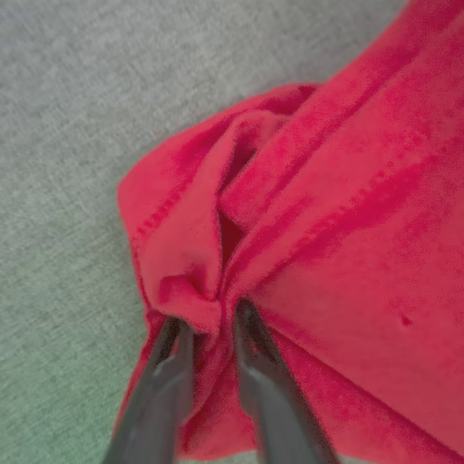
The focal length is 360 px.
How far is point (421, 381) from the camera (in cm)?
10.1
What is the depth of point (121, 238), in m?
0.095
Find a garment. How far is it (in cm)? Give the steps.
Location: (409, 222)
Edges: (381, 36), (381, 463)
Span in the image = 463 − 36 = 427 px
Physical span ≈ 11.6 cm
Distance = focal length × physical span ÷ span in the image = 360 × 11.6 ÷ 427 = 9.8 cm
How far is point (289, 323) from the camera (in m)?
0.098
